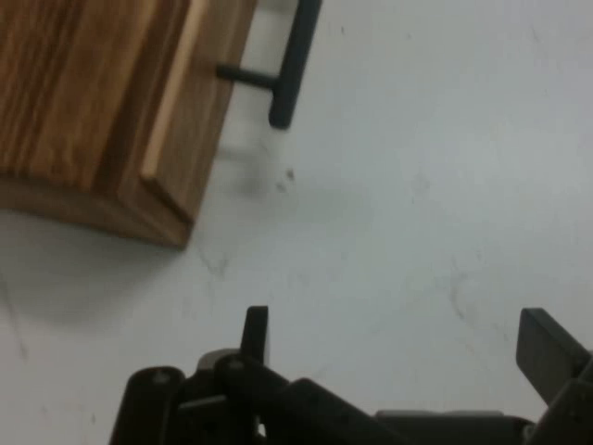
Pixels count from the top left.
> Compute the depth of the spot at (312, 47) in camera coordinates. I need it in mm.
452
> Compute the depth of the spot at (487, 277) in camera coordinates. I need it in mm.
398
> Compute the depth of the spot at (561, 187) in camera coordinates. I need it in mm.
412
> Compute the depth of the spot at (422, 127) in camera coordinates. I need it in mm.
430
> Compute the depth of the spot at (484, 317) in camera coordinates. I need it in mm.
391
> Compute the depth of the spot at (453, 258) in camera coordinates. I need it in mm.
402
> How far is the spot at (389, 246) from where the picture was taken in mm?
407
